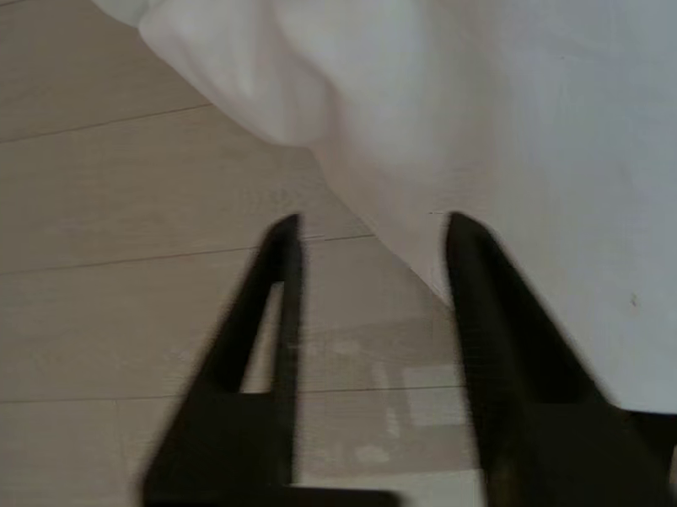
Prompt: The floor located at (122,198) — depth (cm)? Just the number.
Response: 73.9

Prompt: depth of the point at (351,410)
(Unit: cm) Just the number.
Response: 74.3

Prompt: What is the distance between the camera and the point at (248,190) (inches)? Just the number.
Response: 27.7

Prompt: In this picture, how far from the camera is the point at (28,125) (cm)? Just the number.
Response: 75.7

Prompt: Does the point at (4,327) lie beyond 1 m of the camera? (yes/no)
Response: no

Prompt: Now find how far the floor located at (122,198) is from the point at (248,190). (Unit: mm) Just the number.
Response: 181

